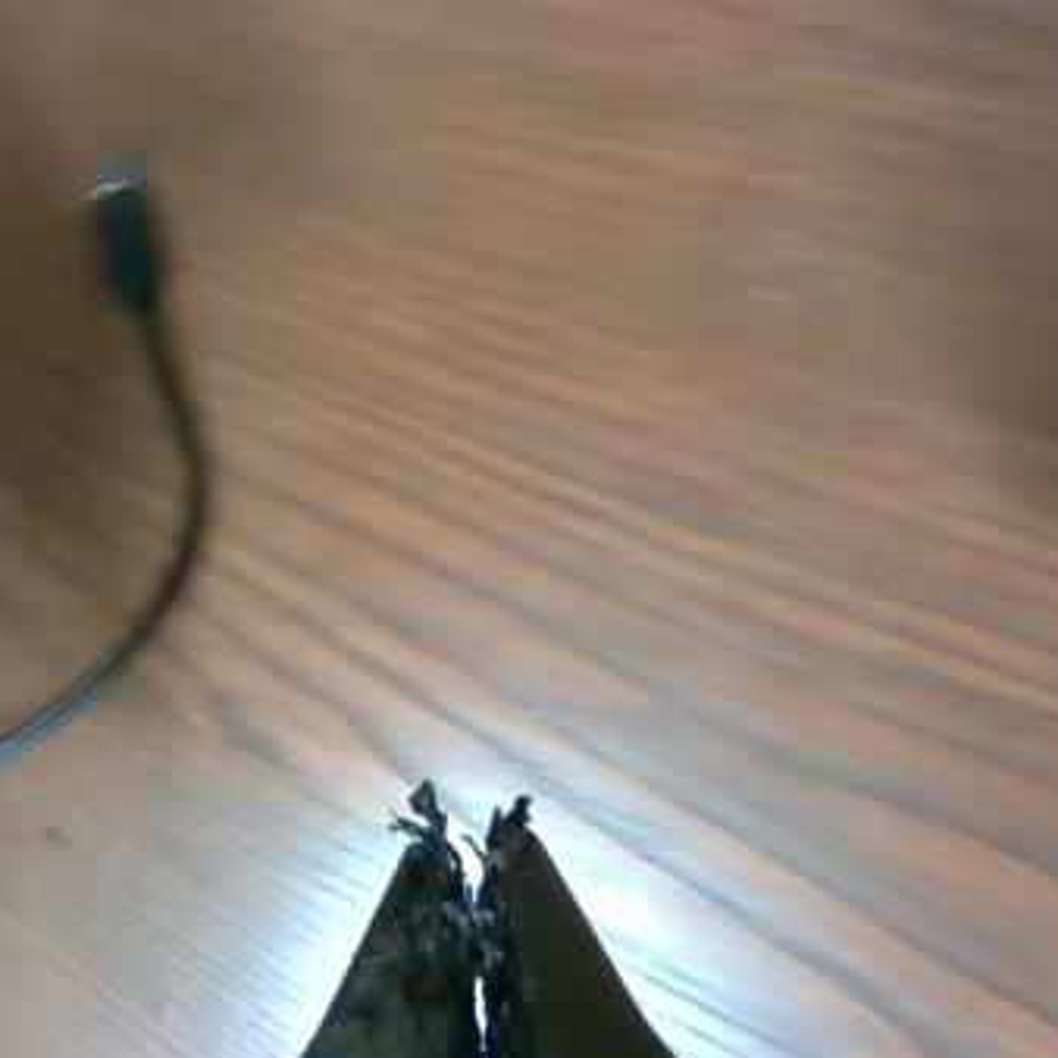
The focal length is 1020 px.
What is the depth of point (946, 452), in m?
0.20
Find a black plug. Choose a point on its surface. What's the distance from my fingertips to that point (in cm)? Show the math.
Where the fingertips would meet: pixel (436, 932), depth ≈ 9.5 cm
Black plug: pixel (129, 261), depth ≈ 27.5 cm
Forward = object depth − fingertip depth = 27.5 − 9.5 = 18.0 cm
Right of the fingertips ≈ -8.4 cm
Down from the fingertips ≈ -11.6 cm
Total distance = √(forward² + right² + down²) = √(18.0² + (-8.4)² + (-11.6)²) = 23.0 cm
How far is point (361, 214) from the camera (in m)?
0.25
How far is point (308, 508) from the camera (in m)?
0.25
